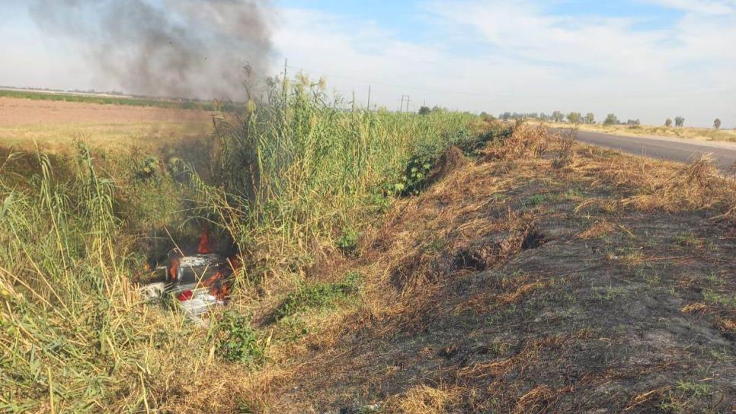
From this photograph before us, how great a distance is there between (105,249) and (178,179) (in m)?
6.14

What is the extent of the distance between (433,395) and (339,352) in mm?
1418

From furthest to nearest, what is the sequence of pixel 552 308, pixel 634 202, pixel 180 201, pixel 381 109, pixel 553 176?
pixel 381 109 > pixel 180 201 > pixel 553 176 > pixel 634 202 > pixel 552 308

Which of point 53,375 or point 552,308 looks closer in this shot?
point 53,375

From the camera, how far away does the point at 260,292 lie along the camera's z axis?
641 cm

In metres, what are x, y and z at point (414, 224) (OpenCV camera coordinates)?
(0.65, 0.25, 7.39)

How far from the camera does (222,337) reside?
4594mm

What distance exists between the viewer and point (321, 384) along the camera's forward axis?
404 centimetres

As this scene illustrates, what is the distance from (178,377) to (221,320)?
3.75 feet

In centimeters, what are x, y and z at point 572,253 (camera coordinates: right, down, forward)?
(193, 43, 490)

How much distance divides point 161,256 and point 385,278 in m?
4.39

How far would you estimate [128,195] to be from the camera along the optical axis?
10.2m

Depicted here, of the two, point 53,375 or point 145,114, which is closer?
point 53,375

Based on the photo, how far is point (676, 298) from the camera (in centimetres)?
377

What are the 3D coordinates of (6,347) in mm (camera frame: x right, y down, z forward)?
(-2162, 841, 3113)

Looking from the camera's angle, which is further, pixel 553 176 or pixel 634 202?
pixel 553 176

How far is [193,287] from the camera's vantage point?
22.2ft

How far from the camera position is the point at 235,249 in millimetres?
7648

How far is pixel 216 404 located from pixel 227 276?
12.5ft

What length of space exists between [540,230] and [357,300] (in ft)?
6.96

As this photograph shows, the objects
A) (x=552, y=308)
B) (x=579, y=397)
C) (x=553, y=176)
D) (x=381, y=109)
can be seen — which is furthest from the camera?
(x=381, y=109)

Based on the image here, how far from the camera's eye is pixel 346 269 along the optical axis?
22.1ft

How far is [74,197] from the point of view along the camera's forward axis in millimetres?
6445
